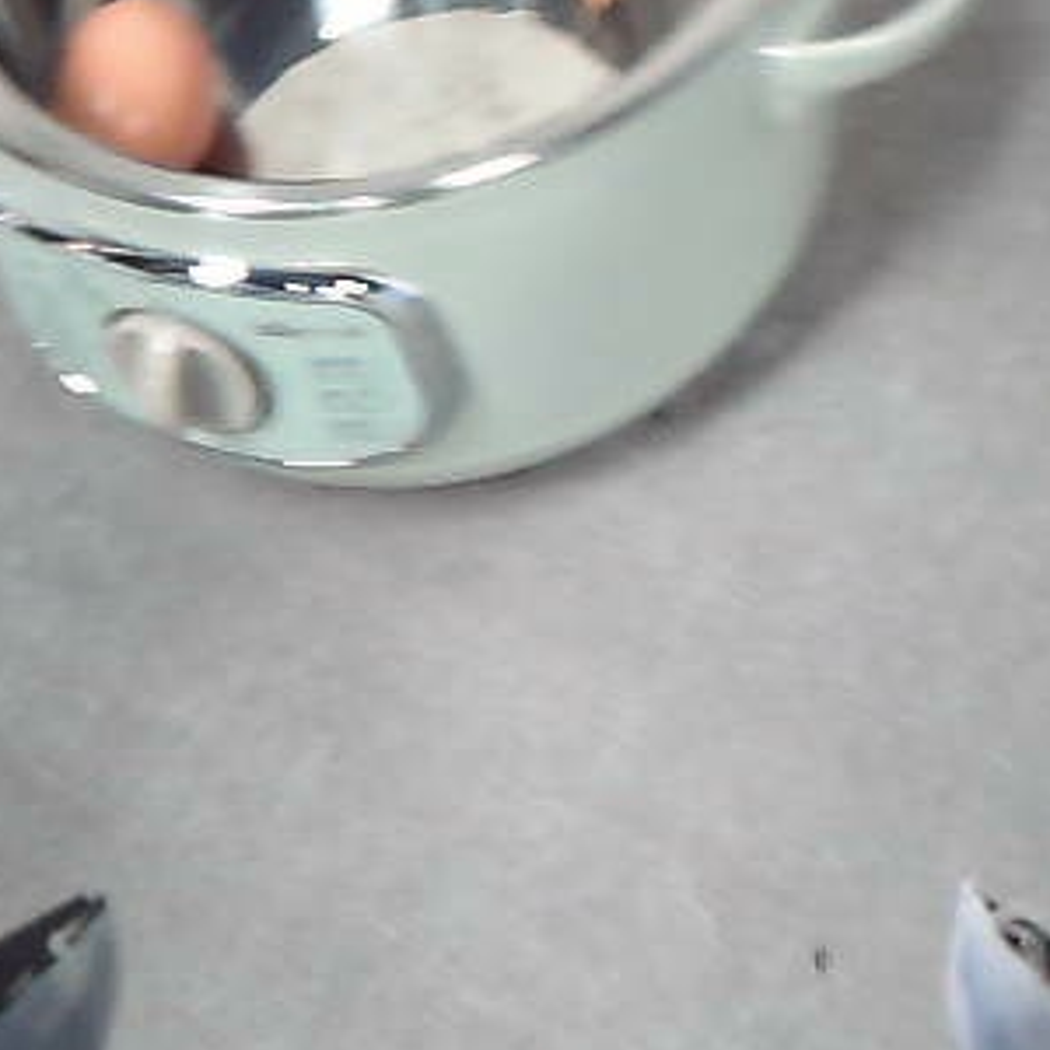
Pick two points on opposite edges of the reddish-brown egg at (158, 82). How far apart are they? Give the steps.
Physical span ≈ 4.4 cm
Opposite edges: (57, 82), (222, 82)
Span in pixels = 222 − 57 = 165 px
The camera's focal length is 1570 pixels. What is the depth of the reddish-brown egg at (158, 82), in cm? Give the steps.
Distance = focal length × physical span / span in pixels = 1570 × 4.4 / 165 = 41.9 cm
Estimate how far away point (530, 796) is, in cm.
41.2
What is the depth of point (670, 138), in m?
0.349
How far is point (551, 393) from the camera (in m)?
0.397
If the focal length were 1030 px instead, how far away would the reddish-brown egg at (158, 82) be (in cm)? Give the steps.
Distance = focal length × physical span / span in pixels = 1030 × 4.4 / 165 = 27.5 cm
